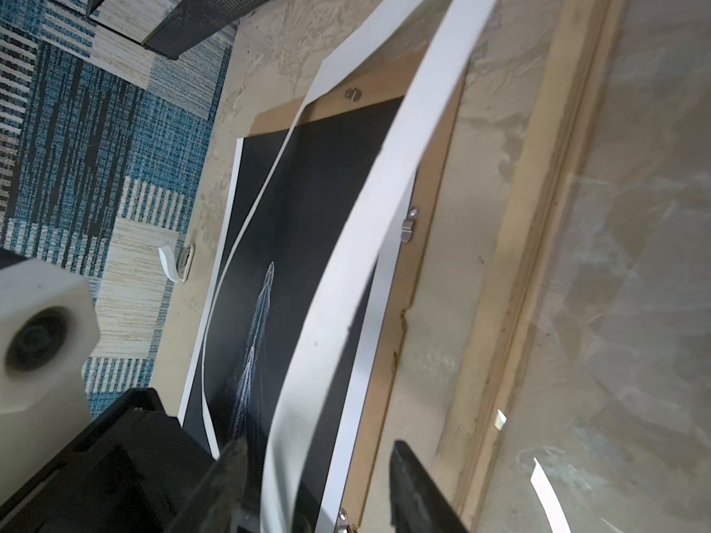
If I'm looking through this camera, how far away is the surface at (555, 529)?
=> ~15.1 cm.
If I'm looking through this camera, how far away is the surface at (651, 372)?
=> ~14.1 cm.
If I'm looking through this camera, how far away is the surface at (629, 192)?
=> ~15.6 cm.
